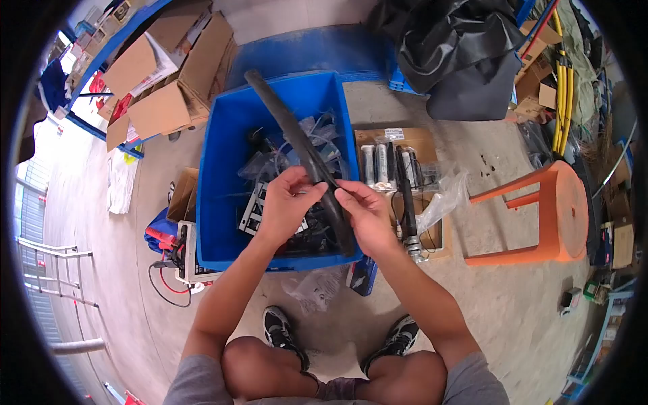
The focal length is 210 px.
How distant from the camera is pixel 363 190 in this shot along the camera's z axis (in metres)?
0.355

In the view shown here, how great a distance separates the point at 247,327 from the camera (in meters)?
0.659

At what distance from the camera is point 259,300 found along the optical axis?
2.243 feet

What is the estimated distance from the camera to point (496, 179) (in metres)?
0.756

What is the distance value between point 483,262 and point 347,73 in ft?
3.110

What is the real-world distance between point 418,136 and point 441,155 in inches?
6.08

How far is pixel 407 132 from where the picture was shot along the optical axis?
2.472 feet

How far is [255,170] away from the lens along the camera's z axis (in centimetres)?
72.5

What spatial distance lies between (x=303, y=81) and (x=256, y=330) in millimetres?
905

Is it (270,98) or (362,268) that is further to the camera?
(362,268)

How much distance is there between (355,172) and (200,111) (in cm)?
60.9

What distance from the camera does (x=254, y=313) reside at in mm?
677

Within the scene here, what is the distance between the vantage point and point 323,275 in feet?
2.072

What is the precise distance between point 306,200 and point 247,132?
1.773ft

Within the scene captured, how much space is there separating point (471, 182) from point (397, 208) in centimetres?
40.2

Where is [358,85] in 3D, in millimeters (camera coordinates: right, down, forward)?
(138, -547, 900)

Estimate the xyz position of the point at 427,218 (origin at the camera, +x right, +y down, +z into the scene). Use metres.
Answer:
(0.303, 0.063, 0.602)

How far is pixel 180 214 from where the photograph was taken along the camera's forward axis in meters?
0.654

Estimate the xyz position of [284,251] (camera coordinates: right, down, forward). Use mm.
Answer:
(-149, 176, 658)
